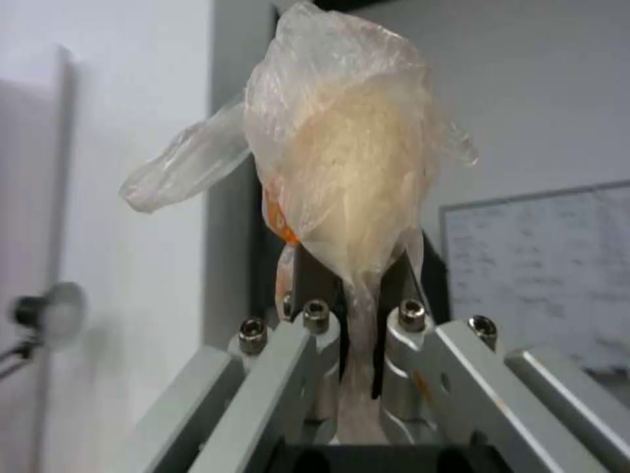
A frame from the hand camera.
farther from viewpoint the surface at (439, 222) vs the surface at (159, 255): The surface at (439, 222).
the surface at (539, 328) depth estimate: 2.3 m.
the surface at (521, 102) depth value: 2.1 m.
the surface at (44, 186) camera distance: 1.0 m.
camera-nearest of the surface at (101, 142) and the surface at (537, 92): The surface at (101, 142).
